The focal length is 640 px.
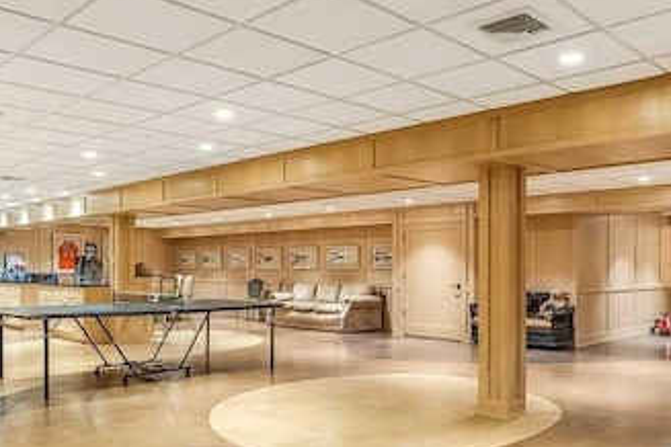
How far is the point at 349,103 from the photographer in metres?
5.20

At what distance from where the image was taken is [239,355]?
9819 millimetres

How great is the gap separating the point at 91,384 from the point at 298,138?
3753 mm

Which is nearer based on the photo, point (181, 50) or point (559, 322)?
point (181, 50)

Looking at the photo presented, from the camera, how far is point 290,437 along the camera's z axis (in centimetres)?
504

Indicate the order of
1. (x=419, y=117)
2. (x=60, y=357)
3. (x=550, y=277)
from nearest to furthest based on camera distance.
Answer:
(x=419, y=117) → (x=60, y=357) → (x=550, y=277)

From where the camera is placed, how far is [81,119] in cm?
591

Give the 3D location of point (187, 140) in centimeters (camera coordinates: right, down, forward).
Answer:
(-150, -83, 669)

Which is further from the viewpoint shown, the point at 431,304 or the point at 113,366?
the point at 431,304

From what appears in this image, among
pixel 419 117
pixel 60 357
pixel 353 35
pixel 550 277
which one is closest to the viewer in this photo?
pixel 353 35

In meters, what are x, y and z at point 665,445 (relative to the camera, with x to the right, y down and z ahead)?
(2.54, 1.71, 4.70)

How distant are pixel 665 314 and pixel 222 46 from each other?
12.9 meters

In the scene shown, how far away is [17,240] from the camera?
17650 millimetres

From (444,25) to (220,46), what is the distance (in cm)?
133

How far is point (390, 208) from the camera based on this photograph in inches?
509

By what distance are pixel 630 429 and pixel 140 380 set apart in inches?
214

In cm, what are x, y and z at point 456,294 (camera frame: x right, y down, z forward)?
(233, 137, 1208)

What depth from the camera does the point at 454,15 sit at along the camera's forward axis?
11.3 feet

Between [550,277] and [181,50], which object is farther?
[550,277]

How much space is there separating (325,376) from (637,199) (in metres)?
5.58

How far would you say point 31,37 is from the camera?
3879 millimetres

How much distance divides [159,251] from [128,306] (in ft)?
41.0

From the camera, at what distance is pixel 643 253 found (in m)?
13.1
